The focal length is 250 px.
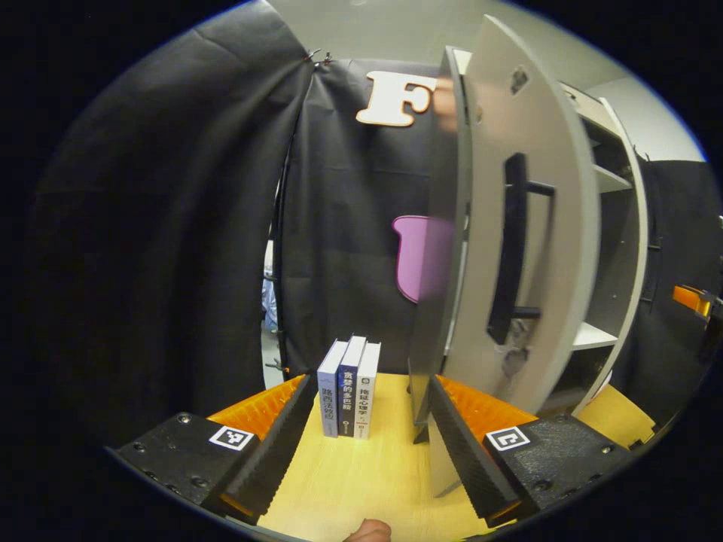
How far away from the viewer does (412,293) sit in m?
0.685

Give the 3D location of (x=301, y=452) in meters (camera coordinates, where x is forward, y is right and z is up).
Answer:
(0.392, -0.147, -0.475)

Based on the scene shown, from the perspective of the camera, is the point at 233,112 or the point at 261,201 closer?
the point at 233,112

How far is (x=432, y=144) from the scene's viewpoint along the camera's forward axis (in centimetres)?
57.4

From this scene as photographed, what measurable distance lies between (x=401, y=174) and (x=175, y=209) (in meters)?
0.579

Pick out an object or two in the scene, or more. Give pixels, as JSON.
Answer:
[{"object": "pale wooden bench", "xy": [366, 482]}, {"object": "grey cabinet", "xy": [618, 226]}]

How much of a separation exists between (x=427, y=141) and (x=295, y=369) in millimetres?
939

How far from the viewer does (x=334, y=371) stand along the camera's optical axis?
0.427 metres

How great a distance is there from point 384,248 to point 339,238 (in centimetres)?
13.3

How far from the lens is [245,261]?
57.4cm

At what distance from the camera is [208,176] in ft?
1.360

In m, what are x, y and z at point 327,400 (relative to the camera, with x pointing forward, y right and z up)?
(0.440, -0.075, -0.310)

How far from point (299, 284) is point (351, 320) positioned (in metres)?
0.201

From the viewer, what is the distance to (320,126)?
2.034 ft

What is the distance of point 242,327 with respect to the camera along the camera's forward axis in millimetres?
592

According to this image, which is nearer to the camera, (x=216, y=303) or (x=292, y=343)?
(x=216, y=303)

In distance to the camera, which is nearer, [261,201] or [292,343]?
[261,201]

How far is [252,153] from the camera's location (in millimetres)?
504
